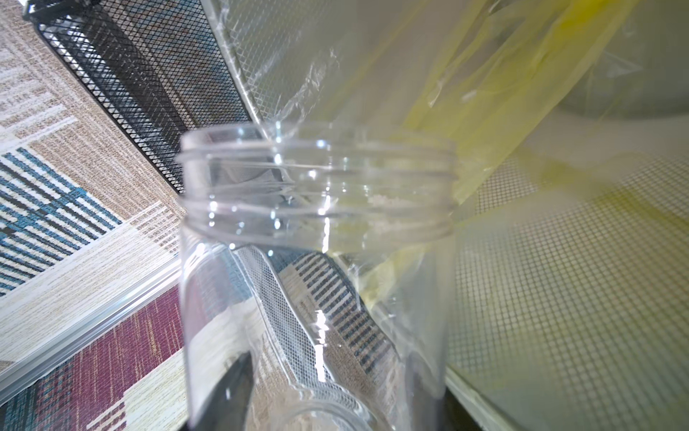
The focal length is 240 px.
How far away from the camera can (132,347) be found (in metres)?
0.457

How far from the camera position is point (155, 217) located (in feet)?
1.548

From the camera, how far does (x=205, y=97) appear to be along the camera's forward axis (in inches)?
15.78

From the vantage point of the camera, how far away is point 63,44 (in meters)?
0.271

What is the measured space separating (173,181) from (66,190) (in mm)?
136

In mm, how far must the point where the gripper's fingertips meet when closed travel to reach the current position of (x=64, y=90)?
442

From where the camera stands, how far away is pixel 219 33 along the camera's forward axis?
0.436 feet

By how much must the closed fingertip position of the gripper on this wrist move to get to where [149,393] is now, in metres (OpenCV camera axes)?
(-0.308, 0.240, 0.309)

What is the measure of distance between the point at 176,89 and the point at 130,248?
12.13 inches

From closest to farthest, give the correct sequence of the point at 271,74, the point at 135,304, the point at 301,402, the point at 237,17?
1. the point at 301,402
2. the point at 237,17
3. the point at 271,74
4. the point at 135,304

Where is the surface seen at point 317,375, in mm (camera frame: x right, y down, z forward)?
(-12, 117, 182)

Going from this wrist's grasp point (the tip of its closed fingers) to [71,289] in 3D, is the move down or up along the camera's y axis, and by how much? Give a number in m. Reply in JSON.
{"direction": "down", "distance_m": 0.088}

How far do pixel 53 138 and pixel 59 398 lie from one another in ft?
1.427

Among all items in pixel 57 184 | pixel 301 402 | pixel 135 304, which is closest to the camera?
pixel 301 402

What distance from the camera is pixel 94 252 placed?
0.435 metres

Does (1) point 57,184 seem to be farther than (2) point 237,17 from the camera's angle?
Yes

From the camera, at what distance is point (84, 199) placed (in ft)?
1.260

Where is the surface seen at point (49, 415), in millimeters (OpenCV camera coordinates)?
(-493, 337, 419)

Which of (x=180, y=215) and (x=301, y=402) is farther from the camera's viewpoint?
(x=180, y=215)

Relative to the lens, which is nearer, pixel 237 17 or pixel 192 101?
pixel 237 17

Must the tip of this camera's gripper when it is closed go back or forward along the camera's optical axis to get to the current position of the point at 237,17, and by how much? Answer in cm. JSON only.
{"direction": "forward", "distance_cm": 3.5}

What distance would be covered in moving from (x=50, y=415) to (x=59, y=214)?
13.30 inches

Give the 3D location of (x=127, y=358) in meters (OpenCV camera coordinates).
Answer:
(-0.382, 0.261, 0.447)

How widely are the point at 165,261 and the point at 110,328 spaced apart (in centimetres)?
15.3

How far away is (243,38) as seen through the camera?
0.137 meters

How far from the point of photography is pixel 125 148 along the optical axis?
380mm

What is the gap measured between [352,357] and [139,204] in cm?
46.4
